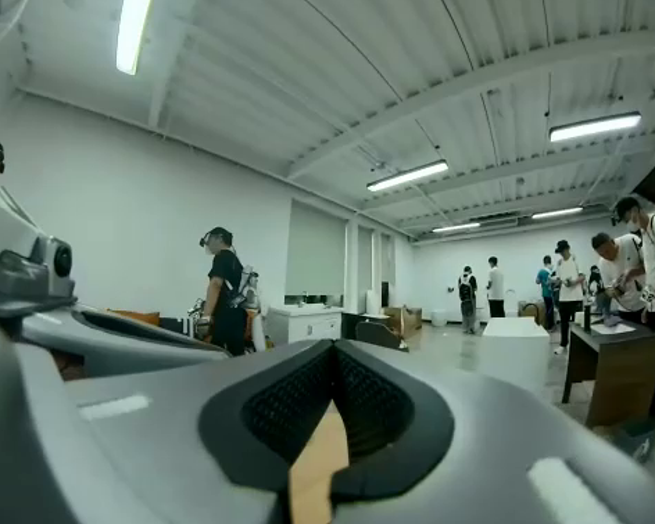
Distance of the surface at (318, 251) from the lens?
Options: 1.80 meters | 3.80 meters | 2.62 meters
3.80 meters
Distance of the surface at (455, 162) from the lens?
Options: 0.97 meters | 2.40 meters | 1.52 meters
2.40 meters
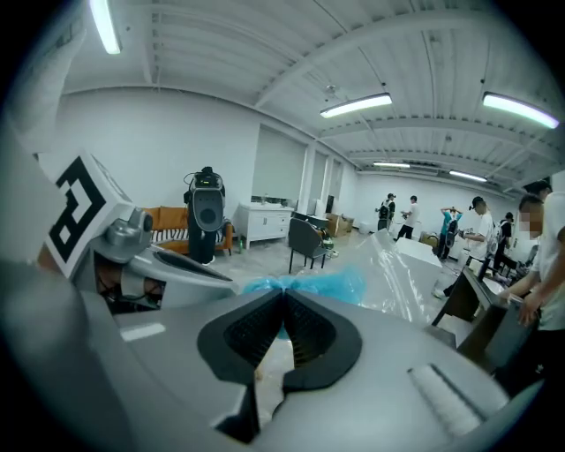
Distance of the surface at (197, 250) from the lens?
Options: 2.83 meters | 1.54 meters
1.54 meters
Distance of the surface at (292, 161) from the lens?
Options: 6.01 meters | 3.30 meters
3.30 meters
